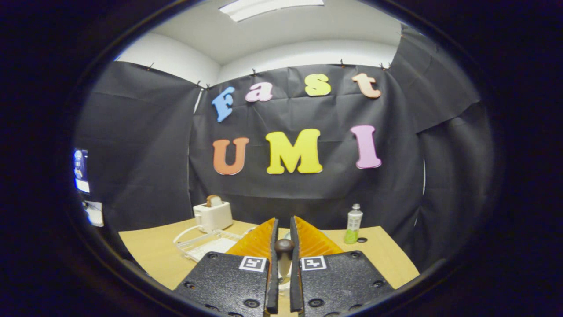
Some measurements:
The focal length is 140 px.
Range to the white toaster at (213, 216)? approximately 591 mm
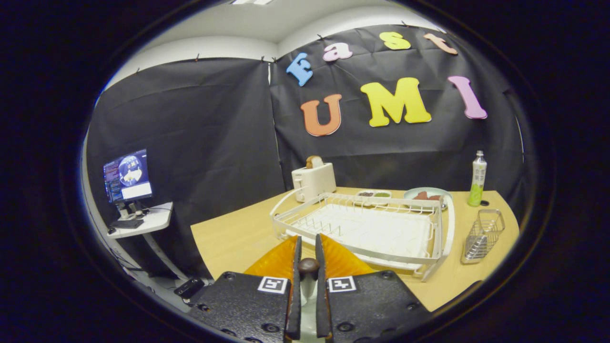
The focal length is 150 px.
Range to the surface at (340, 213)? approximately 496 mm
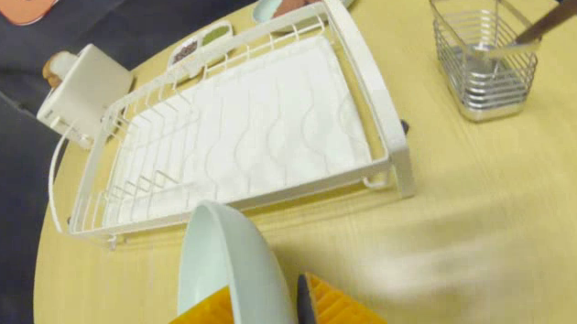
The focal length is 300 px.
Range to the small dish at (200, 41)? approximately 548 mm
